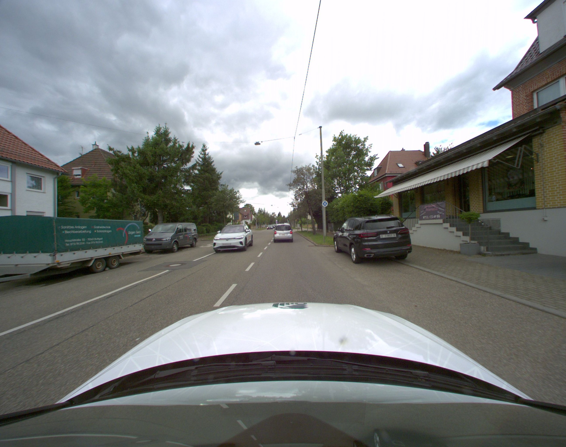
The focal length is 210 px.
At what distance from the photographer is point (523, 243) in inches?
300

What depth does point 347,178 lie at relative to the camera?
89.4ft

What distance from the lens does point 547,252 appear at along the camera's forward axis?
6.99 metres

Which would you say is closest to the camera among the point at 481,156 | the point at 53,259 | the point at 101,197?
the point at 53,259

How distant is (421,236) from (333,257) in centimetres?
518

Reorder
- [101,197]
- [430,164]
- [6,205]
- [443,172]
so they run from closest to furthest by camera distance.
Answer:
[443,172], [430,164], [6,205], [101,197]

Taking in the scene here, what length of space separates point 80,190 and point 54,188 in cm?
935

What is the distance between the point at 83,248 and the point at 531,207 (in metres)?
15.8

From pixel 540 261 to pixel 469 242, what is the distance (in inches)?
75.3

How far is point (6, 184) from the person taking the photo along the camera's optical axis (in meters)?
14.2

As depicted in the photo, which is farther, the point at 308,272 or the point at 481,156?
the point at 481,156

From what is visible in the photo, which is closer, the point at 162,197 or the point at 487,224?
the point at 487,224

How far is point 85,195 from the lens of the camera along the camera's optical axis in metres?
21.1

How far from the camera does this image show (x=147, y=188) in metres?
22.3

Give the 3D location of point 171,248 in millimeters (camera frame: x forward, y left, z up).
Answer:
(13469, 7344, -1617)

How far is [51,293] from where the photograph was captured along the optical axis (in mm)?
5666

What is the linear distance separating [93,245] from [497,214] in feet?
51.4

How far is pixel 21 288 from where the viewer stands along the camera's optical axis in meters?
6.49

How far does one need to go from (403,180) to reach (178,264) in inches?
585

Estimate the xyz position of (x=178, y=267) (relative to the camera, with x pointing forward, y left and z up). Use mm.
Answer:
(8577, 4405, -1792)

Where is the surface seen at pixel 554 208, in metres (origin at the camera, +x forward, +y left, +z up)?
(6.74, -8.50, 0.44)

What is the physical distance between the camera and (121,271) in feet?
27.8

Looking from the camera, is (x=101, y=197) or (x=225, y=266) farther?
(x=101, y=197)
